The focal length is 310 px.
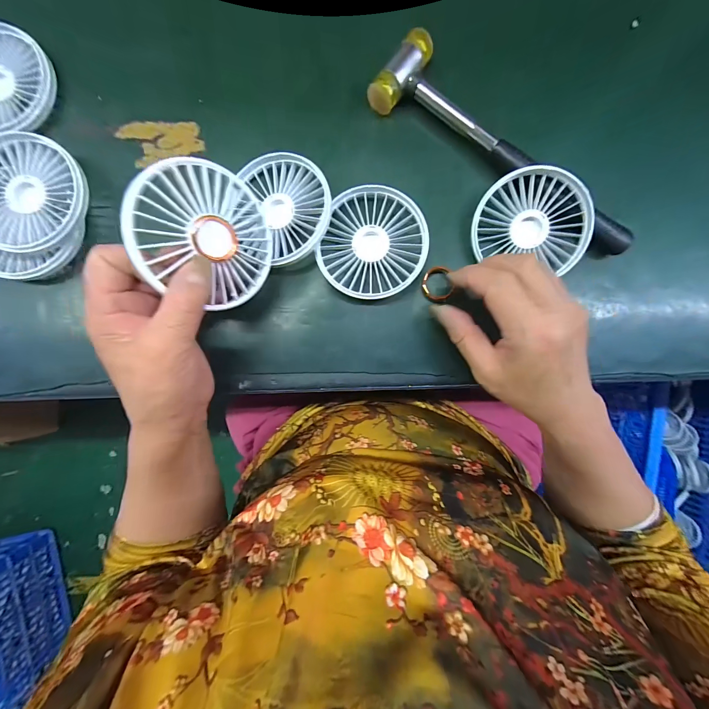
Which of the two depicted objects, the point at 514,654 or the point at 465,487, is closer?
the point at 514,654

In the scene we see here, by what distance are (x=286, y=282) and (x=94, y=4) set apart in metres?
0.300

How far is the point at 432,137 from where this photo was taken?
0.867 feet

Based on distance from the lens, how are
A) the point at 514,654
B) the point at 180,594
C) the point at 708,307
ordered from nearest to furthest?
the point at 514,654, the point at 180,594, the point at 708,307

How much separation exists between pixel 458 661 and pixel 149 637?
0.151 m

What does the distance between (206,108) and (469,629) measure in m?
0.406

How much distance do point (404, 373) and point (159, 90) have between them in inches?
12.62

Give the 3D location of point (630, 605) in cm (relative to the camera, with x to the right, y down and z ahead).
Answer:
(16.3, 14.8, 18.4)

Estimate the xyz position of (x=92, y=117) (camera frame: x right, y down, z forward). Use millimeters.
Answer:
(-220, -199, 262)

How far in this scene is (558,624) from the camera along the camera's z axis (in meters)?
0.164

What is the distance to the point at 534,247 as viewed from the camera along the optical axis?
251 millimetres

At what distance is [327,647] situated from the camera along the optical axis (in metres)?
0.150

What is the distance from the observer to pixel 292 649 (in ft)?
0.459

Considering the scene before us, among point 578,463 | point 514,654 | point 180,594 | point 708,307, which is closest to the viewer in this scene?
point 514,654

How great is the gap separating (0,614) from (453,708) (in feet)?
3.935

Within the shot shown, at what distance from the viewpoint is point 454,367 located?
0.850 feet

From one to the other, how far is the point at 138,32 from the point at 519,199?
1.169 feet

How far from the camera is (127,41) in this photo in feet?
0.884

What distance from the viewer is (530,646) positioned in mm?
159

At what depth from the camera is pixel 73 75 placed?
26.4 cm

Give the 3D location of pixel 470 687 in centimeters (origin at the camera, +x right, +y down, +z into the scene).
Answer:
(5.0, 14.5, 13.6)

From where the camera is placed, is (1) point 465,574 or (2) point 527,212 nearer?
(1) point 465,574

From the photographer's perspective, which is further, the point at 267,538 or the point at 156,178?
the point at 267,538
